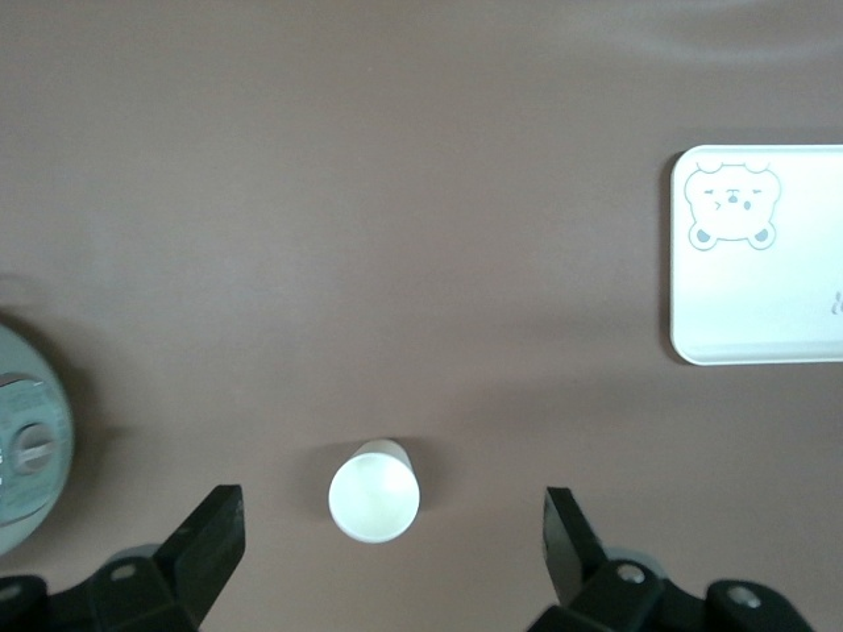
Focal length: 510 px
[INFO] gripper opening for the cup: 79 mm
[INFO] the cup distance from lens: 431 mm
